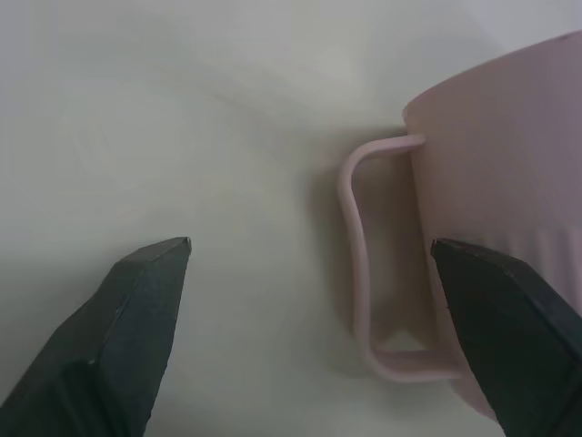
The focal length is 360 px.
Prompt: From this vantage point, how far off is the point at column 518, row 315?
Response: 6.7 cm

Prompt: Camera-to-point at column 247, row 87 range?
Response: 12.2 cm

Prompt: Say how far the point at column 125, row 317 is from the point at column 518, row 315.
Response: 7.2 cm

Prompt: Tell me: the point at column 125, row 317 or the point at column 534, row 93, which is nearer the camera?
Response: the point at column 125, row 317

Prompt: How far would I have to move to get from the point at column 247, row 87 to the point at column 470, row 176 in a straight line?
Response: 7.6 cm

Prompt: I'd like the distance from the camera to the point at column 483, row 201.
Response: 9.5 cm

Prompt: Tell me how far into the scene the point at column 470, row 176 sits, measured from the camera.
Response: 9.7 cm

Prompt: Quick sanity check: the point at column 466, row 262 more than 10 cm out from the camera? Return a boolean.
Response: false

